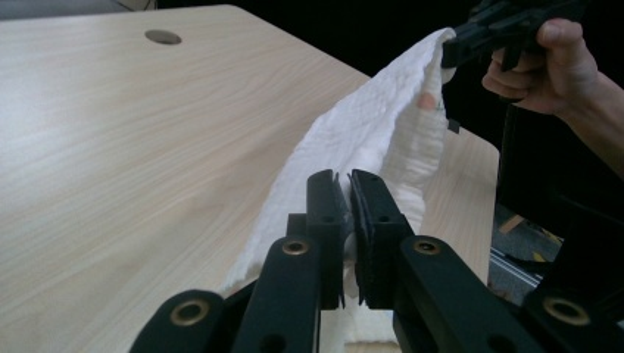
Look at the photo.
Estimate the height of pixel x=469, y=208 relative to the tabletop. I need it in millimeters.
0

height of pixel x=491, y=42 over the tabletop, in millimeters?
173

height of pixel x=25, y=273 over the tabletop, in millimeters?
0

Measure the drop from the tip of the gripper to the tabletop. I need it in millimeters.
141

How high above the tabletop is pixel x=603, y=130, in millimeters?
125

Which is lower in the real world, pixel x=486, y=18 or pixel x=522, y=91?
pixel x=522, y=91

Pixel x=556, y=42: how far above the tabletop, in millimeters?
190

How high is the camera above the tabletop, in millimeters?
216

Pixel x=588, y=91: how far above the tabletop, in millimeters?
159

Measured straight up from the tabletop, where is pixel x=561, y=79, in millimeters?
162

